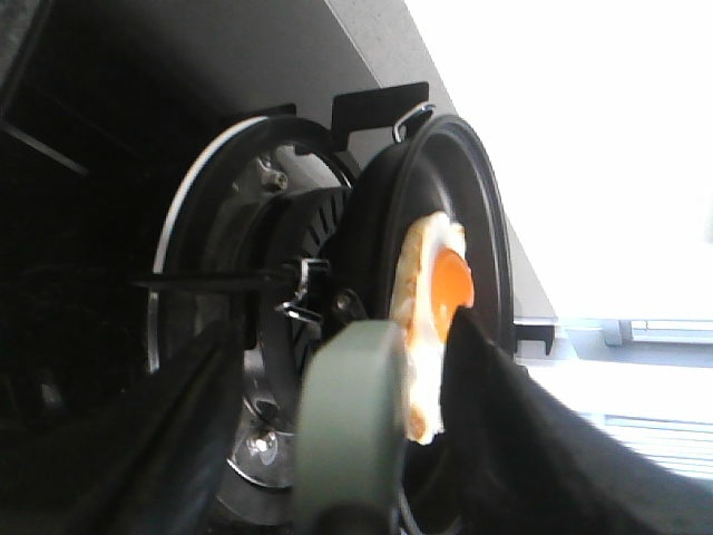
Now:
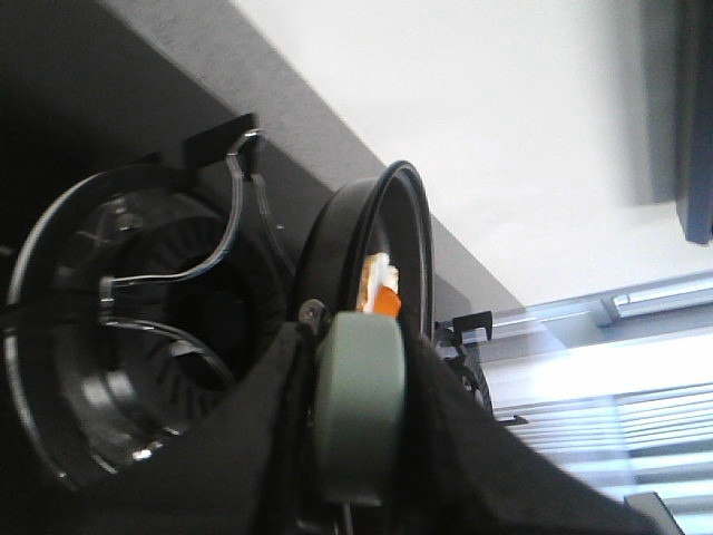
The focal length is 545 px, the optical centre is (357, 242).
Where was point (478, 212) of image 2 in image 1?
[553, 218]
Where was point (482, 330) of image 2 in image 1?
[542, 344]
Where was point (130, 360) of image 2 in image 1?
[269, 341]
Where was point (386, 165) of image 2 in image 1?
hidden
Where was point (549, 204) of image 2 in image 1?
[631, 225]
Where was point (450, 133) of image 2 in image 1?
[561, 132]
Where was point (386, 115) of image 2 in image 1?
[500, 100]
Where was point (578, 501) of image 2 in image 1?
on the gripper
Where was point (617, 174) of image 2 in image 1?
out of view
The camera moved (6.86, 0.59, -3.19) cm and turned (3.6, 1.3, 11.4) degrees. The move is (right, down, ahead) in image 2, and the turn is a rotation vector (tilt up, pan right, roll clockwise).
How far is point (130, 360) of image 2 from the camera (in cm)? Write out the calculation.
In image 1: (269, 341)
Lens distortion: small
Corrected for the turn = (269, 341) rotated by (-3.6, -1.3, -11.4) degrees = (280, 394)
Parallax in x = 280 - 130 = 150 px
Pixels from centre = 280 - 357 = -77 px
Depth = (focal length · move right - pixels from centre · move ahead) / parallax = (545 · 6.86 - (-77) · (-3.19)) / 150 = (3738.7 - 245.63) / 150 = 3493.07 / 150 = 23.3 cm
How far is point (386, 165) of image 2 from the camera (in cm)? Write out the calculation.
In image 1: hidden, so can't triangulate
Estimated depth ≈ 65.3 cm
